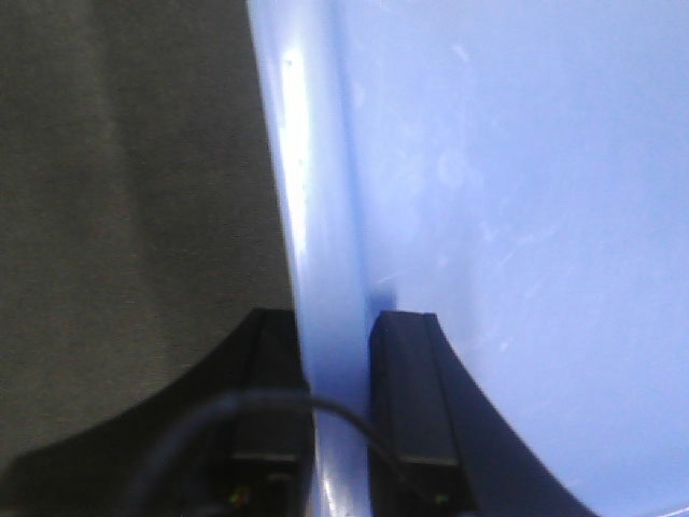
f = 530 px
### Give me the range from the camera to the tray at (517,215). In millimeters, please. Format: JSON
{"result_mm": 162}

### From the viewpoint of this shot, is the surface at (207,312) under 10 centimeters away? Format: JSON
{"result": false}

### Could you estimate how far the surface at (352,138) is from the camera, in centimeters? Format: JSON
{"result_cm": 15.4}

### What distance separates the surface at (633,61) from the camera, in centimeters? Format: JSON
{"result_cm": 15.4}

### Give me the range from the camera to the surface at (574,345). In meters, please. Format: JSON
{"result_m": 0.169}

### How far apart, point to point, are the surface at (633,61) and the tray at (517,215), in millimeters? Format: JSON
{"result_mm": 54}

